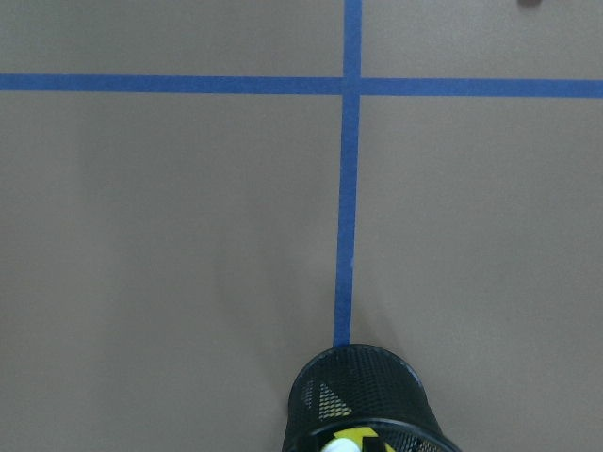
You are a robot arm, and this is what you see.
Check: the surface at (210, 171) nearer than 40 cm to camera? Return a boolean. True
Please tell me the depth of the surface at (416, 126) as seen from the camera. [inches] 9.8 in
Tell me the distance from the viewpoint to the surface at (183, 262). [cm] 26.2 cm
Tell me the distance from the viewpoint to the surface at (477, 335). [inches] 9.9 in
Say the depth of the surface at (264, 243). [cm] 25.8 cm
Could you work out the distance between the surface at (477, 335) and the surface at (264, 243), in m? 0.135 m
